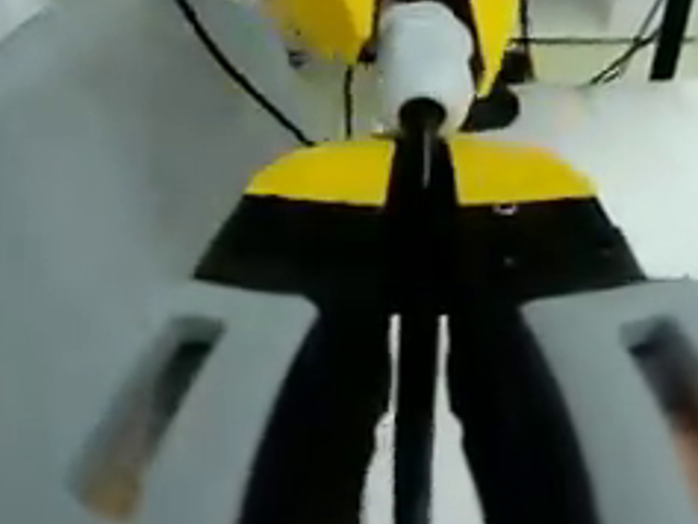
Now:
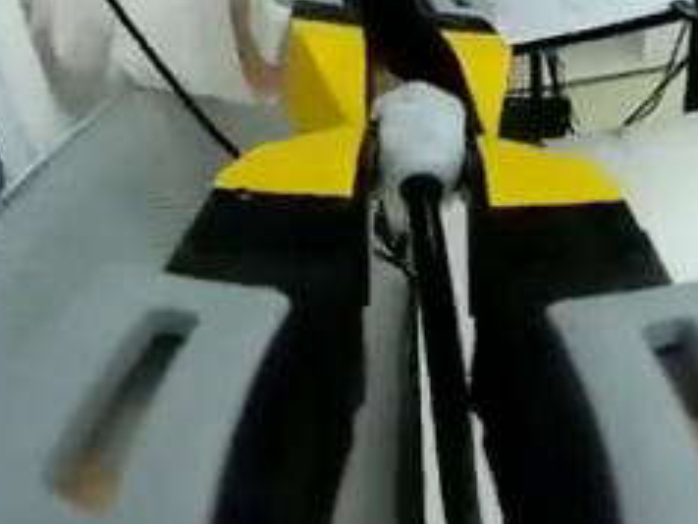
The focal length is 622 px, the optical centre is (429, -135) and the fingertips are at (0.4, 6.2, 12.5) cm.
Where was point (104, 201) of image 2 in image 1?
[73, 83]
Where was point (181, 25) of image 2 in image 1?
out of view
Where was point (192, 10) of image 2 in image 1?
out of view
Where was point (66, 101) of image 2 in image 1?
out of view
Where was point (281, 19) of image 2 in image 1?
out of view
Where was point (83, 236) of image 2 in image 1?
[48, 116]
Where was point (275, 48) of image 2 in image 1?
out of view
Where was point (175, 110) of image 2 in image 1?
out of view
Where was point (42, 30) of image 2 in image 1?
out of view
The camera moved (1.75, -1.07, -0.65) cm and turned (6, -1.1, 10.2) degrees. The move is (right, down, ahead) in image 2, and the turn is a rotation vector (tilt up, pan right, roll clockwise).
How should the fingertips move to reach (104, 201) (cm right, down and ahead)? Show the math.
Match in image 1: (73, 83)
Lens distortion: too large to triangulate
Depth by eye ~ 21.9 cm
Right of the camera ~ -14.4 cm
Down from the camera ~ 15.0 cm
From the fingertips = (right, down, depth) - fingertips = (-14.4, 15.0, 21.9) - (0.4, 6.2, 12.5) = (-14.8, 8.8, 9.4) cm
Between the fingers? no
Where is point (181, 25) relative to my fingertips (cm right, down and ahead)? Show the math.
Match in image 1: out of view, so can't triangulate
Depth by eye ~ 29.8 cm
Right of the camera ~ -12.9 cm
Down from the camera ~ 8.3 cm
From the fingertips = (right, down, depth) - fingertips = (-12.9, 8.3, 29.8) - (0.4, 6.2, 12.5) = (-13.3, 2.1, 17.3) cm
Between the fingers? no
